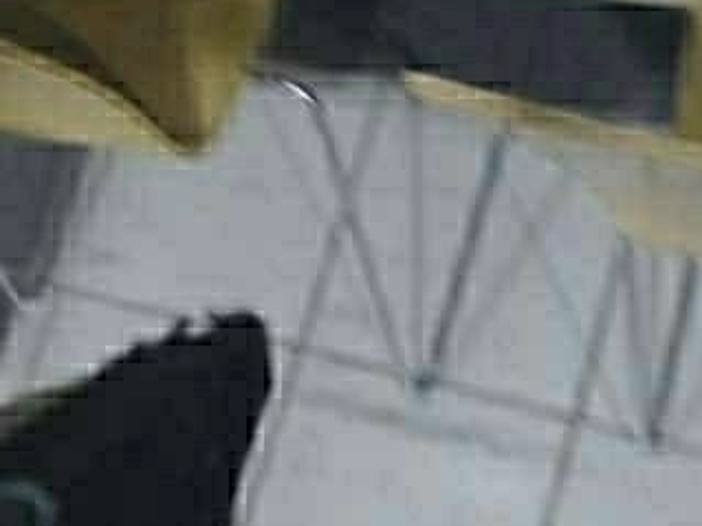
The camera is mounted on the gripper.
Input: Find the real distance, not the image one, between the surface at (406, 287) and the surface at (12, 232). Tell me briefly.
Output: As the crow flies, the surface at (406, 287) to the surface at (12, 232) is 0.42m.
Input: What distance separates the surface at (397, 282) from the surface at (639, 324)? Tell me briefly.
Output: Straight-line distance, the surface at (397, 282) to the surface at (639, 324): 0.24m.
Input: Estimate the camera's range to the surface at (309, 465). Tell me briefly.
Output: The z-distance from the camera to the surface at (309, 465) is 1.31m.
